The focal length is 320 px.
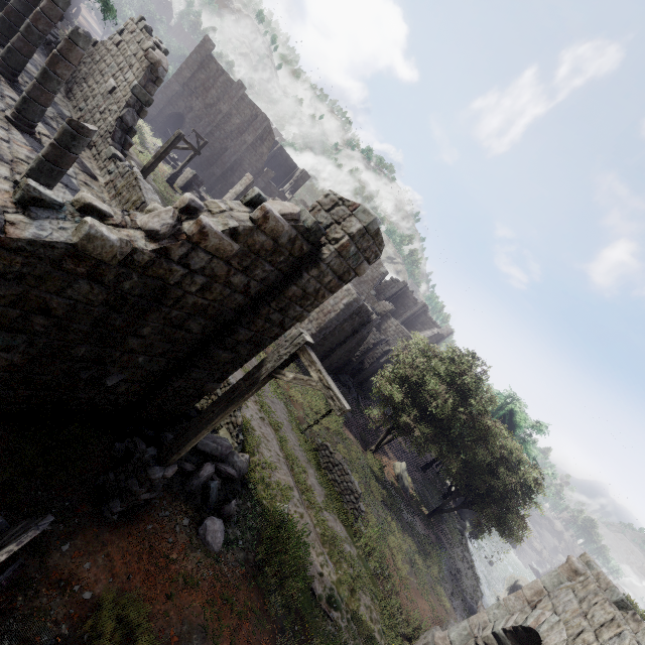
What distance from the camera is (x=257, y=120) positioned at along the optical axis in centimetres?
4175

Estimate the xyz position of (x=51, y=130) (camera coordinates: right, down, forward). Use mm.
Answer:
(-9433, -6693, 11242)

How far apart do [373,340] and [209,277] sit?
24294mm

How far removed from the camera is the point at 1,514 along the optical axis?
15.0ft

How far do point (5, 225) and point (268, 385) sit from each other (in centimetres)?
1203

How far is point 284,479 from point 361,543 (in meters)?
3.97

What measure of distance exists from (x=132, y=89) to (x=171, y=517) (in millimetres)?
14555

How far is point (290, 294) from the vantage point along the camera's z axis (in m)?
6.79

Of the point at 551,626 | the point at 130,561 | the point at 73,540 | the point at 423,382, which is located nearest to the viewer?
the point at 73,540

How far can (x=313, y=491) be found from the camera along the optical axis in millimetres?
11672

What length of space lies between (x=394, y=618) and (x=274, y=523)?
18.0ft

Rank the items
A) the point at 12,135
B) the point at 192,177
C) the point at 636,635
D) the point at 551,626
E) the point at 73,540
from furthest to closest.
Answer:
1. the point at 192,177
2. the point at 12,135
3. the point at 551,626
4. the point at 636,635
5. the point at 73,540

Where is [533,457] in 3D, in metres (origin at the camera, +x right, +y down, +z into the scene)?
(20.02, 12.76, 30.58)

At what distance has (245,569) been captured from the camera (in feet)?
23.7

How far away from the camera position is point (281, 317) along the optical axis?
23.8ft

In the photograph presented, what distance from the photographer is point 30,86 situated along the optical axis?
9273mm

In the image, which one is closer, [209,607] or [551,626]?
[209,607]

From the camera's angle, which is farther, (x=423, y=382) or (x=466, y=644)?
(x=423, y=382)

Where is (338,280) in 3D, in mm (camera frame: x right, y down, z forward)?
(352, -942, 7266)

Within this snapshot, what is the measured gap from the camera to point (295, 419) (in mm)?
15188

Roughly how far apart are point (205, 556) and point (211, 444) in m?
2.45

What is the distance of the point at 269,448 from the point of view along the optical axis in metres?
11.3

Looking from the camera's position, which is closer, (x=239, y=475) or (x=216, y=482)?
(x=216, y=482)
